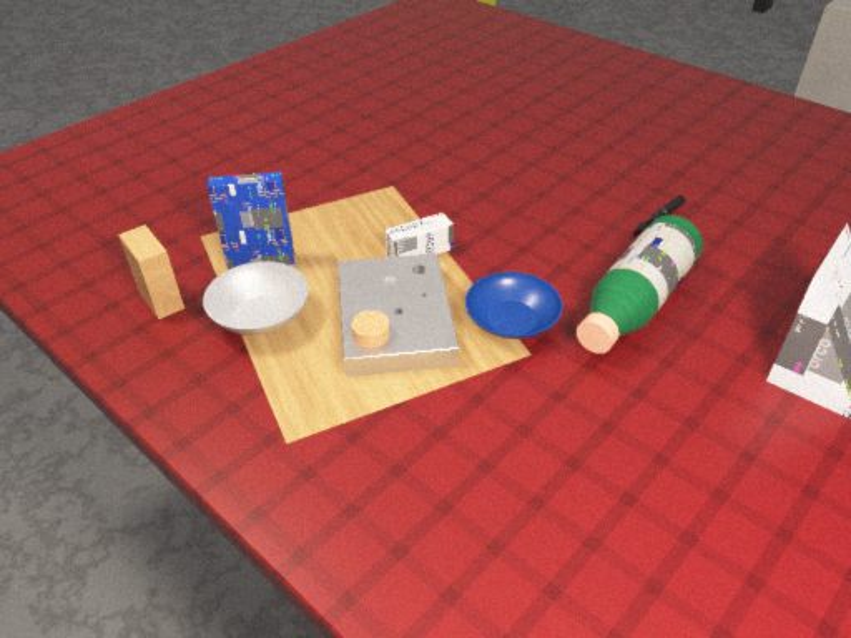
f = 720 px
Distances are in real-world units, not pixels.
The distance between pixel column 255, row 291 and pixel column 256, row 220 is 6 centimetres.
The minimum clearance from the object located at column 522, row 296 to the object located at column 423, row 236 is 7 centimetres.
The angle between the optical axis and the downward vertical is 47 deg.
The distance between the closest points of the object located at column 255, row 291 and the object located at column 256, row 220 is 3 centimetres.
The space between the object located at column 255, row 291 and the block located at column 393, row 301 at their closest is 3 centimetres.
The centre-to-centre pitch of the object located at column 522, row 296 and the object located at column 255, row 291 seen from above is 22 centimetres.
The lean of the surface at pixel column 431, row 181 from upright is 90 deg.
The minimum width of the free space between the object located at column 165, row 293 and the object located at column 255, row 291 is 3 centimetres.
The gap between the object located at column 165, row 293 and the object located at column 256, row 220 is 5 centimetres.
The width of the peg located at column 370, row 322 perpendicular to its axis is 3 centimetres.
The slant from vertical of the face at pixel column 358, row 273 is 90 deg.
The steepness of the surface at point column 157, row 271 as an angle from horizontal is 90 deg.
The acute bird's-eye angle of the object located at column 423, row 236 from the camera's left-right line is 27 deg.
